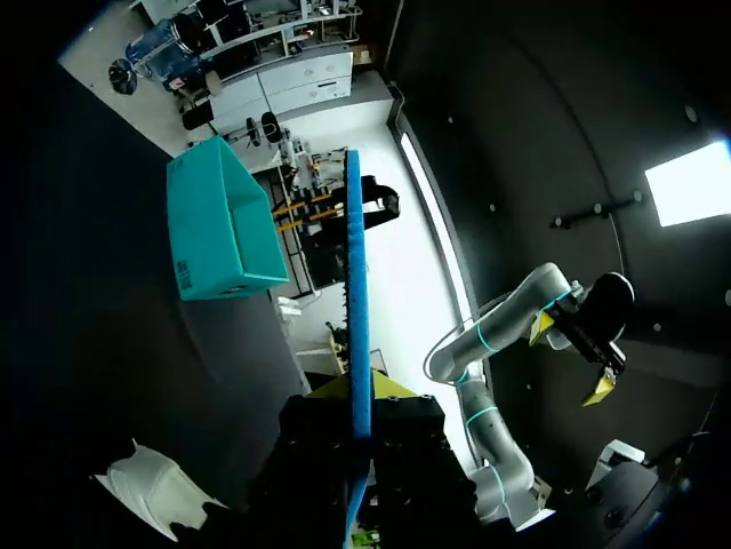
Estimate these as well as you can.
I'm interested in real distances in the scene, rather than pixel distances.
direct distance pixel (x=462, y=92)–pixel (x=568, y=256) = 2.45 m
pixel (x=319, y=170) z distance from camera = 3.24 m
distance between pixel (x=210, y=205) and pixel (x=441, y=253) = 3.36 m
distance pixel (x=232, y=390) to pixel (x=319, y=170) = 3.39 m
